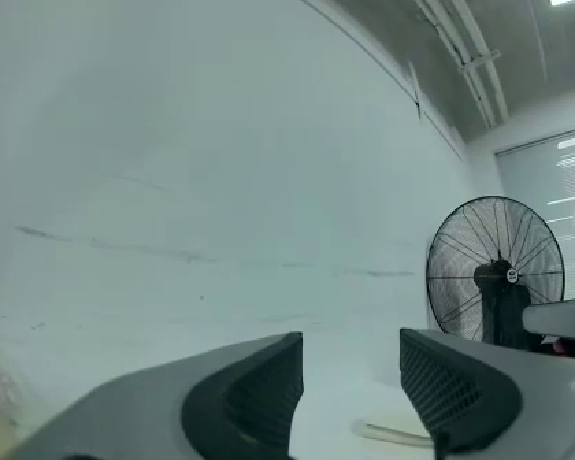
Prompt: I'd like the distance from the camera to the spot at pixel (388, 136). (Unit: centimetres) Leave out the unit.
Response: 74.1

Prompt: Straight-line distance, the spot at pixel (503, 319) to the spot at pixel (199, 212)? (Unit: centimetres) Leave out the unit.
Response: 124.0

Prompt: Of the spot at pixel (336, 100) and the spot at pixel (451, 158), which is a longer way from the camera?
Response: spot at pixel (451, 158)

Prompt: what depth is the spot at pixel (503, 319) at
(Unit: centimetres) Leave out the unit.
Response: 58.0

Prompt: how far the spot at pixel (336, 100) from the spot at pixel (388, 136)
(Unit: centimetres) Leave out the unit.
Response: 29.0

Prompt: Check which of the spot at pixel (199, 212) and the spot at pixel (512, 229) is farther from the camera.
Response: spot at pixel (512, 229)

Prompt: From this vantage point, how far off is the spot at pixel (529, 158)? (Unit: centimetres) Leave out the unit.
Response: 110.6

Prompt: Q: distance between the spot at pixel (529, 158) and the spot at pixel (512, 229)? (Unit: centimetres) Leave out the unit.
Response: 159.7

